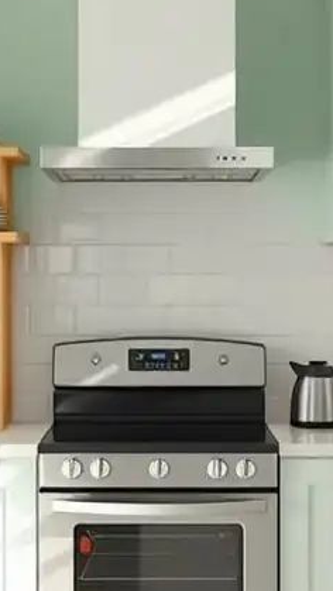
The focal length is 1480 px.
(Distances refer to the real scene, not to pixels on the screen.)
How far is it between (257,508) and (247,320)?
843 mm

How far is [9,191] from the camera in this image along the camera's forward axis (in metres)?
4.68

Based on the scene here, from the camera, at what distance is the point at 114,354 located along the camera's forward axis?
4.59m

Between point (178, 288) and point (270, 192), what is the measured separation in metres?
0.43

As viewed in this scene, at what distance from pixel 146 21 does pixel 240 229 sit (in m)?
0.76

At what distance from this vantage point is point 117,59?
14.5 ft

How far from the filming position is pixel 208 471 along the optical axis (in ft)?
13.4

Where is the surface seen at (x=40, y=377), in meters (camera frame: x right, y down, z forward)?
(-0.41, 0.26, 4.77)

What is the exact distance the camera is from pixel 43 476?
13.5 ft

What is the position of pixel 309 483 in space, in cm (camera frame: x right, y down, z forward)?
(40, 53, 415)

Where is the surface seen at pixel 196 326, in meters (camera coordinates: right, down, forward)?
(0.10, 0.10, 4.76)

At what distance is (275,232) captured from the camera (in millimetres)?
4772

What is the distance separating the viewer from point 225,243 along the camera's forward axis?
15.7 ft

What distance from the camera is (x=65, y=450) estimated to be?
4.11m

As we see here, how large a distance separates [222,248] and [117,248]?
337 mm

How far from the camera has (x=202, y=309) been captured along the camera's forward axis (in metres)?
4.77

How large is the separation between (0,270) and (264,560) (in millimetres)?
1190

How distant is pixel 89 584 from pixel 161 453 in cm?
42
